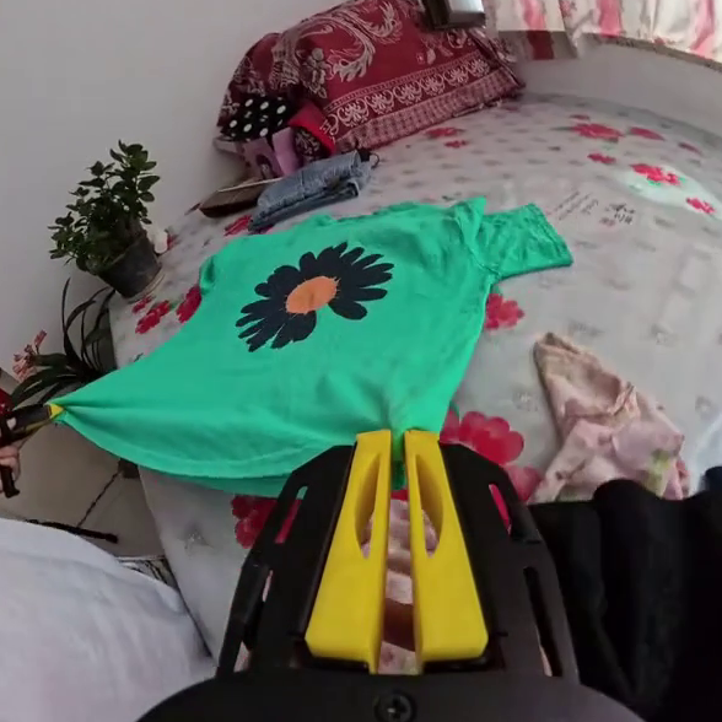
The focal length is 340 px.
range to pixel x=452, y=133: 1.30 metres
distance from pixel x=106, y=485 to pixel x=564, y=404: 2.78 metres
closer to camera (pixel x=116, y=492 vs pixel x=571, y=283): pixel x=571, y=283
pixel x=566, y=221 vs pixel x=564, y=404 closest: pixel x=564, y=404
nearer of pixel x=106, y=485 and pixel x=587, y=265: pixel x=587, y=265
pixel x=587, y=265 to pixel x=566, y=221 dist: 0.18 metres
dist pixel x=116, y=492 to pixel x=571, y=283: 2.72 metres
